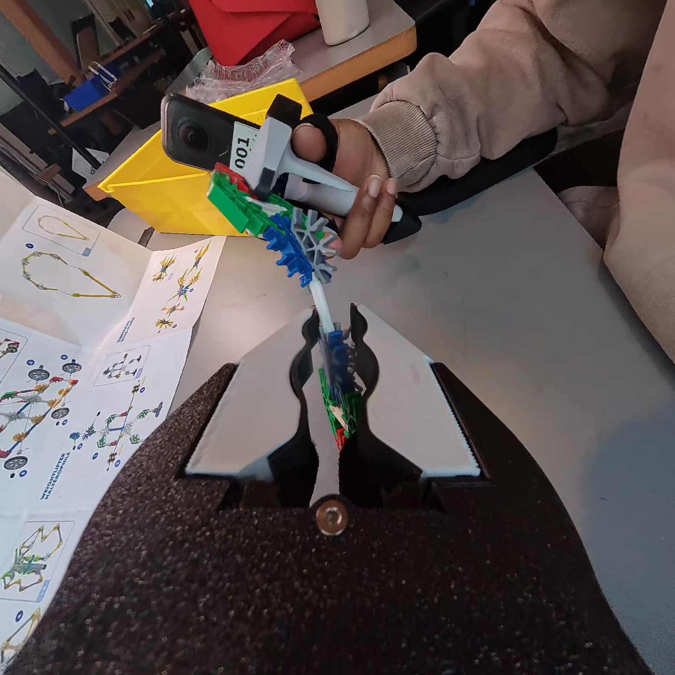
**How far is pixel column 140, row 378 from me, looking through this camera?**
about 33.2 cm

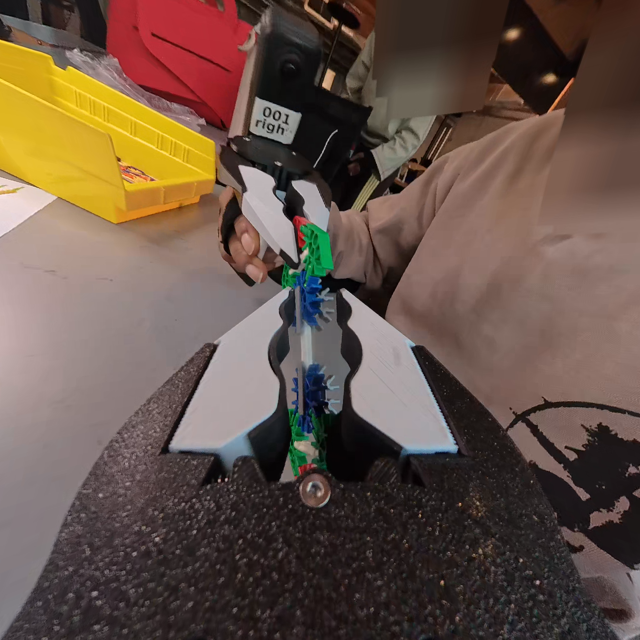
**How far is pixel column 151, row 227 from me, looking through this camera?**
about 36.1 cm

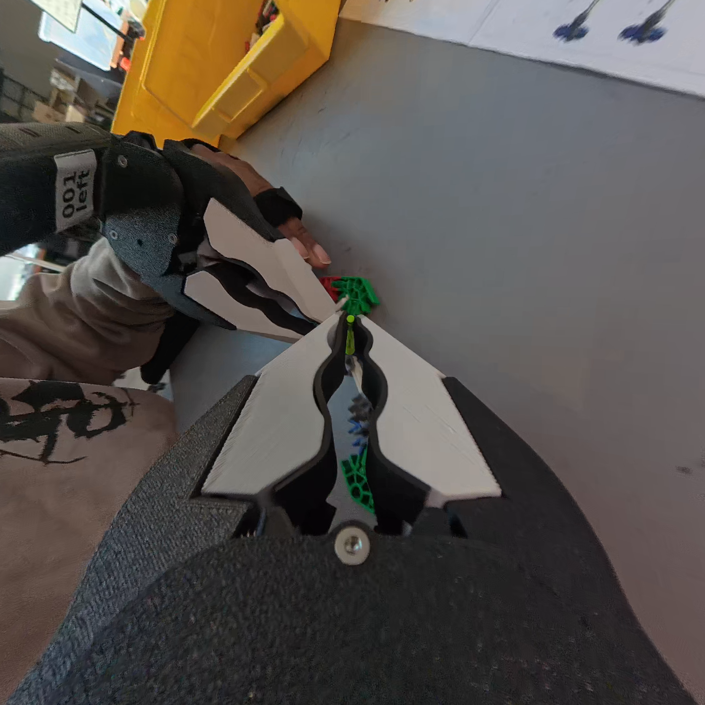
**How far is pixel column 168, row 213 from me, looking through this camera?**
about 16.7 cm

